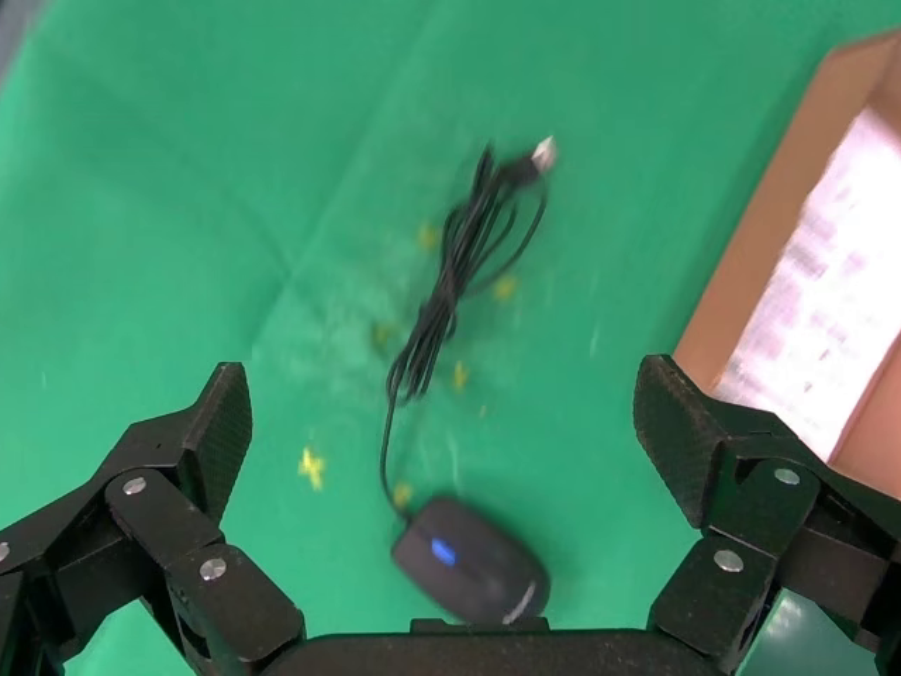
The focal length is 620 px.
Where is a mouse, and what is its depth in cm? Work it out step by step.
Position in the image: (466, 562)
Opposite edges: (444, 609), (501, 529)
Span in pixels = sqrt((501 - 444)^2 + (609 - 529)^2) = 98 px
Actual span: about 5.7 cm
Depth = focal length * actual span / span in pixels = 620 * 5.7 / 98 = 36.1 cm
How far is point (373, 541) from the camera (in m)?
0.36
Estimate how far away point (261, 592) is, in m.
0.08
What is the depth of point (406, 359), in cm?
32.9
